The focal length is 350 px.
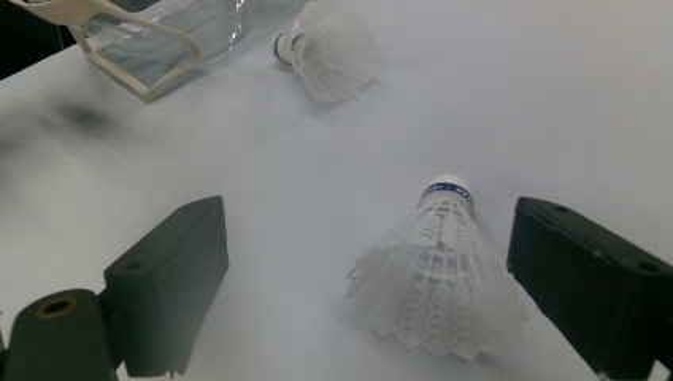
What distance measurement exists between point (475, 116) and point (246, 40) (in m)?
0.26

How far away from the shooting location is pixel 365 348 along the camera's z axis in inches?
5.85

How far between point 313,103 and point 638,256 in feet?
0.77

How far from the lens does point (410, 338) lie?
0.480 ft

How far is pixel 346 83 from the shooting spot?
0.910 ft

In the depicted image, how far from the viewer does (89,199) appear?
257 mm

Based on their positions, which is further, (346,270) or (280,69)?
(280,69)

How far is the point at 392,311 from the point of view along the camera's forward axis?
0.15 meters

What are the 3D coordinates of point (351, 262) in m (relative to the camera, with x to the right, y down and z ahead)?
(0.008, 0.037, 0.176)

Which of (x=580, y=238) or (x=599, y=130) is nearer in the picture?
(x=580, y=238)

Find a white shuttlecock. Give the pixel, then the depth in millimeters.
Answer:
[440,278], 159 millimeters

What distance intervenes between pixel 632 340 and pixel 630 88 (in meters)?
0.22

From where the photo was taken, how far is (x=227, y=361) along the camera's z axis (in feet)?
0.52

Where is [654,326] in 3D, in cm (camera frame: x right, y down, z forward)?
(5.8, 2.5, 6.2)

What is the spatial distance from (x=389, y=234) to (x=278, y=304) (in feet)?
0.22

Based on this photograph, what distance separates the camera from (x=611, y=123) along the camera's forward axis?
0.650ft

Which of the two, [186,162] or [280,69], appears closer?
[186,162]

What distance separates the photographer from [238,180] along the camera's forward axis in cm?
23.4
